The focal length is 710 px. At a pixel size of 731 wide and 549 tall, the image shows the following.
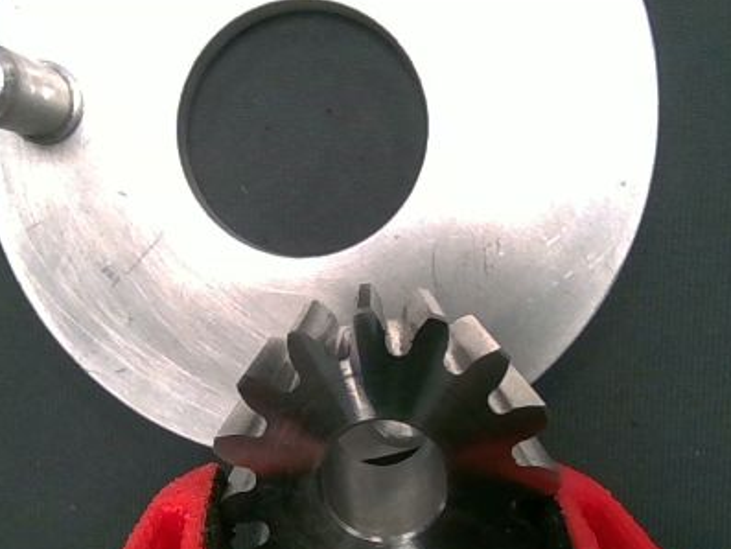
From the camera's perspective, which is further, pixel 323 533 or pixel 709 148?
pixel 709 148

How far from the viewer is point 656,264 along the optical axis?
0.485 ft

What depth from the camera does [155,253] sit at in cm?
14.5

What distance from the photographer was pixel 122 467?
0.15 meters

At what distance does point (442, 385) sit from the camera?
0.08m

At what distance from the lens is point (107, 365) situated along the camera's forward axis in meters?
0.15

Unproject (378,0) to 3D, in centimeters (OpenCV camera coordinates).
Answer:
(0.2, -5.3, 14.1)

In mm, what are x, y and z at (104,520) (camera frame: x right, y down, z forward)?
(-60, 56, 154)

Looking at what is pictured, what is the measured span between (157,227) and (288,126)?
1.35 inches

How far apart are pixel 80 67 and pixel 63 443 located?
8.2 centimetres

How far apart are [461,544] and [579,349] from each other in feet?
0.24

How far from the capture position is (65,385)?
0.15m

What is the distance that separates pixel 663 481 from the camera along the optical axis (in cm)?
15.0

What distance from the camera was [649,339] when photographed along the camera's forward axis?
14.9cm

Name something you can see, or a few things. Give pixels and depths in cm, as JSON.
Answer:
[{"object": "disc", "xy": [91, 266], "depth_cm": 14.5}]

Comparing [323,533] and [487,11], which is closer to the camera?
[323,533]

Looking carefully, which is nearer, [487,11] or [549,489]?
[549,489]

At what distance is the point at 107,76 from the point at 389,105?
0.188 feet
